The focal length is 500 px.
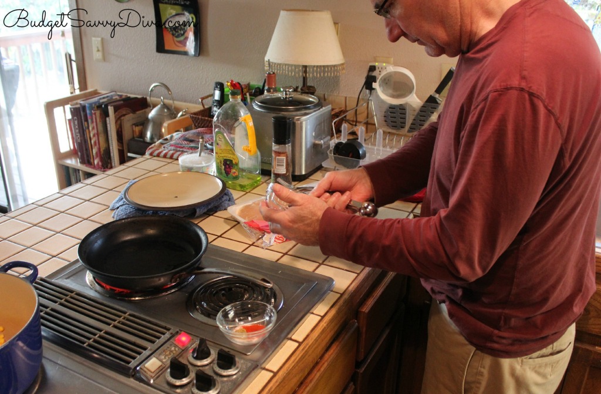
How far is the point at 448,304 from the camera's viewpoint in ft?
3.16

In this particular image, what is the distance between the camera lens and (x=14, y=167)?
3.15 m

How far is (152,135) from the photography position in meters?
2.25

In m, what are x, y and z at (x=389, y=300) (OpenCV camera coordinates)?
(0.22, 0.26, 1.26)

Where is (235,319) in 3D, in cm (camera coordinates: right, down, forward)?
(-11, 22, 88)

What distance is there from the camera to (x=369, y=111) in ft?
6.32

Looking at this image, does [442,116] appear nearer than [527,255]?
No

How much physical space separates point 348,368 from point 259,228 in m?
0.38

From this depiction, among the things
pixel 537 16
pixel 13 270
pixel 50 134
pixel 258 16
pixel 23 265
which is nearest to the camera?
pixel 537 16

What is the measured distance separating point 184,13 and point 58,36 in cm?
139

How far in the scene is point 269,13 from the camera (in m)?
2.02

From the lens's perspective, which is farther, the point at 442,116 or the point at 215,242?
the point at 215,242

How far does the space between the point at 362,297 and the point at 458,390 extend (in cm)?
27

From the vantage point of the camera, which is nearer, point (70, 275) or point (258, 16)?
point (70, 275)

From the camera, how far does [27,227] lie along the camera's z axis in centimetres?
119

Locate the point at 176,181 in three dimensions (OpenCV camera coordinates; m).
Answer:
(-0.34, -0.04, 1.37)

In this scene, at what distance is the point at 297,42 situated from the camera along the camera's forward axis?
5.58ft

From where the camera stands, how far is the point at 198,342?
84cm

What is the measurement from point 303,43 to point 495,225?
116 centimetres

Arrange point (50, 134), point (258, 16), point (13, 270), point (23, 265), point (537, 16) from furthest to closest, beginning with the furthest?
point (50, 134) → point (258, 16) → point (13, 270) → point (23, 265) → point (537, 16)

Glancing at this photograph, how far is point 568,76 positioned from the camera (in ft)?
2.23

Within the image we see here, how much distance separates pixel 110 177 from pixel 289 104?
0.59 meters

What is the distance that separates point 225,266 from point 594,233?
2.34 ft
